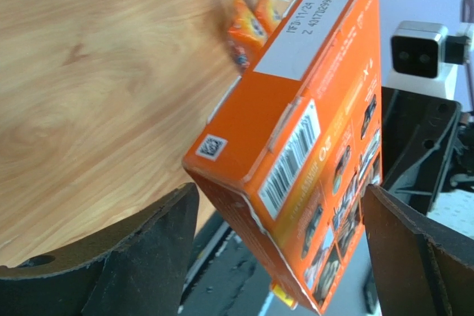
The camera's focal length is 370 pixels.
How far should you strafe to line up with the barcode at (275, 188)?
left 0.001 m
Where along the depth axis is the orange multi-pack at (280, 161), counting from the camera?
0.105 m
